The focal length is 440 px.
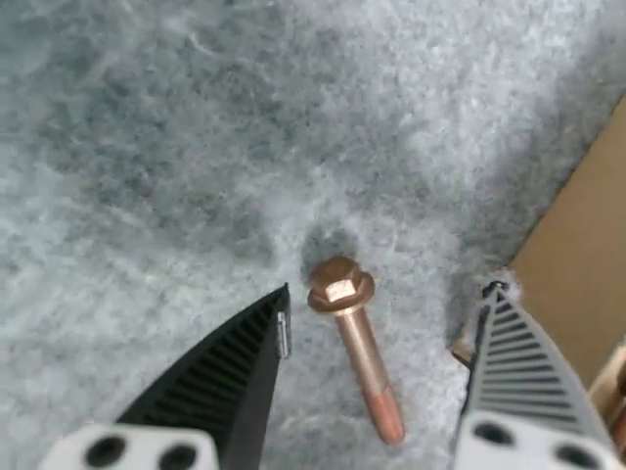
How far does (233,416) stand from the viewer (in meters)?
0.09

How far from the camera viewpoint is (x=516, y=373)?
0.274 feet

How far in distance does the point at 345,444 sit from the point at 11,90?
0.14 metres

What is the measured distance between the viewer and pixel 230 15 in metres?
0.12

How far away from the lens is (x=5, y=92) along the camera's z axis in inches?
3.99

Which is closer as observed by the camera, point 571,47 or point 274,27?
point 274,27

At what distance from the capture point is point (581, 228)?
148 millimetres

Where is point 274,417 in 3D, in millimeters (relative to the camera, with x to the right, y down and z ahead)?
(-13, 59, 143)

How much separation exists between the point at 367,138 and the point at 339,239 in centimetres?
3.2

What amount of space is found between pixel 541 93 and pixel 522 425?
12.4 cm

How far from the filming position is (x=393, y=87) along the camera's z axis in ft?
0.44

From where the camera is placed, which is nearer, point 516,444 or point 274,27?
point 516,444

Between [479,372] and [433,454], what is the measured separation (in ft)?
0.35

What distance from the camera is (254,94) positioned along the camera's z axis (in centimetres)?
12.1

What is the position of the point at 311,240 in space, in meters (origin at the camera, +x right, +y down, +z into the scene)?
(-0.001, 0.002, 0.135)

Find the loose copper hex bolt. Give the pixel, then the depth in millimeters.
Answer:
(362, 357), 140 millimeters

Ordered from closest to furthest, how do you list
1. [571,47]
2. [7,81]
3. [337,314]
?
[7,81], [337,314], [571,47]

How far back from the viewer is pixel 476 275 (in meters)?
0.16
